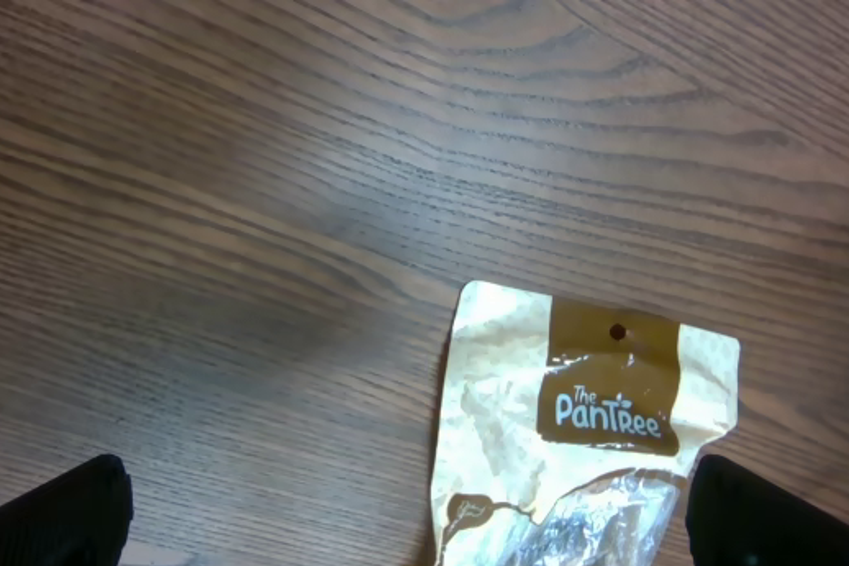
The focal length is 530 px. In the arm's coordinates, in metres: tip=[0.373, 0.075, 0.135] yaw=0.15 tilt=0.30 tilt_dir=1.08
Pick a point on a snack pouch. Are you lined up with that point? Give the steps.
Snack pouch: pixel (589, 391)
Going straight down, the gripper lands at: (337, 305)
Gap right in the picture ~ 0.120 m
Gap up in the picture ~ -0.044 m
Picture right, in the arm's axes = (cos(yaw), sin(yaw)) = (cos(0.15), sin(0.15)) = (0.989, 0.149)
Picture up, in the arm's axes = (-sin(yaw), cos(yaw)) = (-0.149, 0.989)
Move = gap right * picture right + gap up * picture up = 0.120 * (0.989, 0.149) + (-0.044) * (-0.149, 0.989) = (0.125, -0.026) m
New position = tip + move = (0.373, 0.075) + (0.125, -0.026) = (0.498, 0.049) m
Length of the move = sqrt(0.125**2 + (-0.026)**2) = 0.128 m
Lined up (within 0.02 m)? 0.128 >= 0.02, so no
